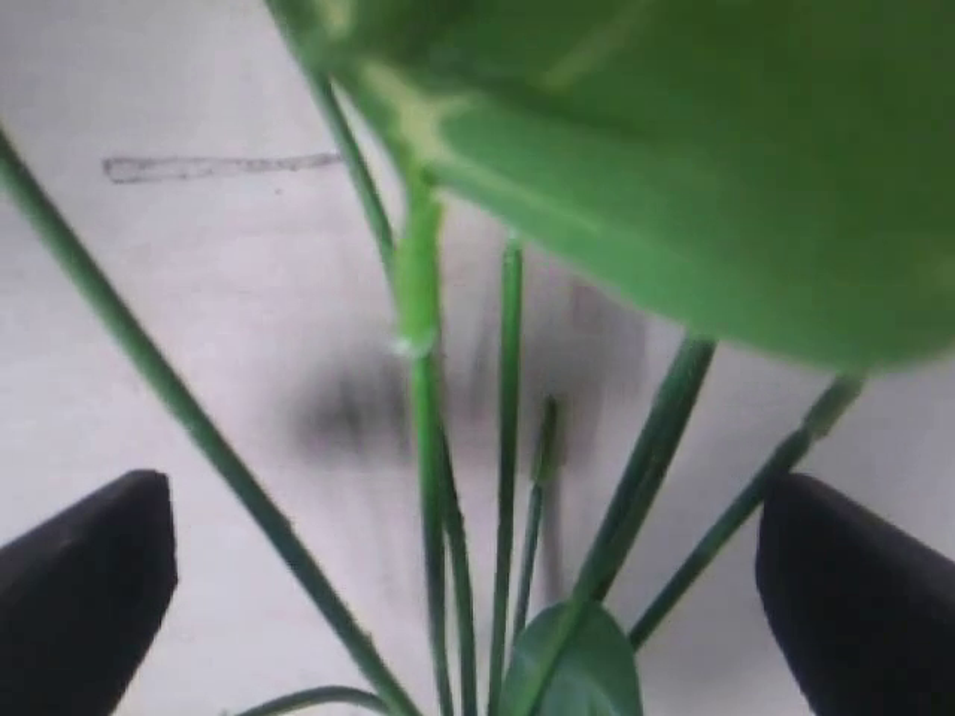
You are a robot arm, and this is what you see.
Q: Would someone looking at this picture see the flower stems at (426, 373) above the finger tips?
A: yes
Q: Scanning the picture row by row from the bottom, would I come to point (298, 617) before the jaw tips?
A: yes
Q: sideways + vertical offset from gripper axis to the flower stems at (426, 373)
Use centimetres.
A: left 0.9, up 1.1
